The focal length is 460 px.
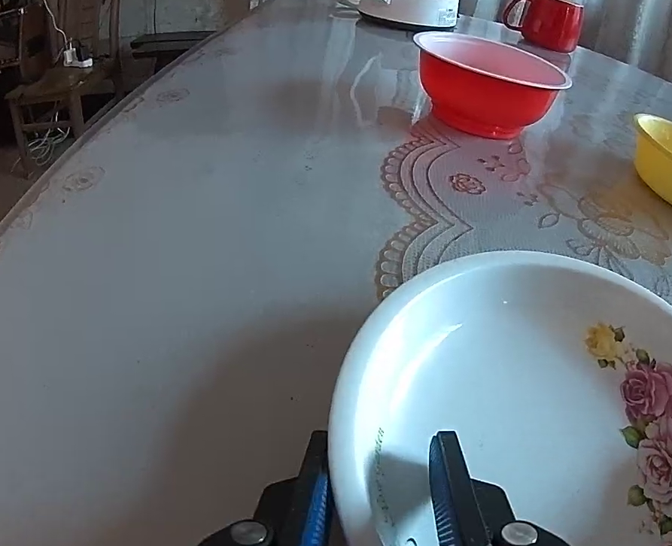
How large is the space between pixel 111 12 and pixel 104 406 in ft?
6.988

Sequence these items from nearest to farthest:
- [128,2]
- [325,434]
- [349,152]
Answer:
[325,434] < [349,152] < [128,2]

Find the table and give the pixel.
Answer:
(124, 288)

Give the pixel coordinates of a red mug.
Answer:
[545, 21]

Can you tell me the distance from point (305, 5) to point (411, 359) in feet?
2.093

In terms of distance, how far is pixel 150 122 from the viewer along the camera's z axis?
0.286 metres

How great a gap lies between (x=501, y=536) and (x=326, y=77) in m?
0.362

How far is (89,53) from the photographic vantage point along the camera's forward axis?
5.497 ft

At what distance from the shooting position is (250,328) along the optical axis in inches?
6.42

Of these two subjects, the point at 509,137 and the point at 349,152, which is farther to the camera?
the point at 509,137

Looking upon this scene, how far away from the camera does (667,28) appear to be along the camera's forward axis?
4.109 ft

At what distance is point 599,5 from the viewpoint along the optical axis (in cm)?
138.1

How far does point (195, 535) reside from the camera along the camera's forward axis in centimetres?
10.8

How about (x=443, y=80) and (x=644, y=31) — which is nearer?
(x=443, y=80)

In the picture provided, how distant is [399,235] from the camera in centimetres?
20.8

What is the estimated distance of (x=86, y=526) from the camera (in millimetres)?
105

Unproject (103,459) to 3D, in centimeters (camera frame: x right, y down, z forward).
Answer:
(-7.3, 5.4, 12.1)

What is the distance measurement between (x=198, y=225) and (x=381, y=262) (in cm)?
8.5

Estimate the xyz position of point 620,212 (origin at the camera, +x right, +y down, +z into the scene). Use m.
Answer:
(0.177, -0.043, 0.251)
